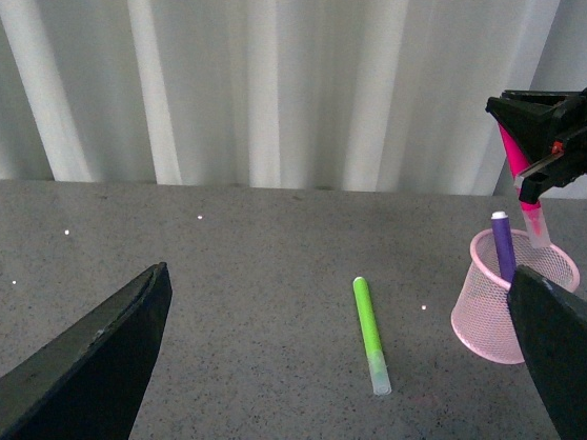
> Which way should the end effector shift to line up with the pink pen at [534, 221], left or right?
right
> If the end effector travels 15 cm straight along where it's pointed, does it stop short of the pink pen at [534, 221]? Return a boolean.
true
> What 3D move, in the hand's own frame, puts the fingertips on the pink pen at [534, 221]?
right 19.2 cm, down 12.7 cm, forward 21.5 cm
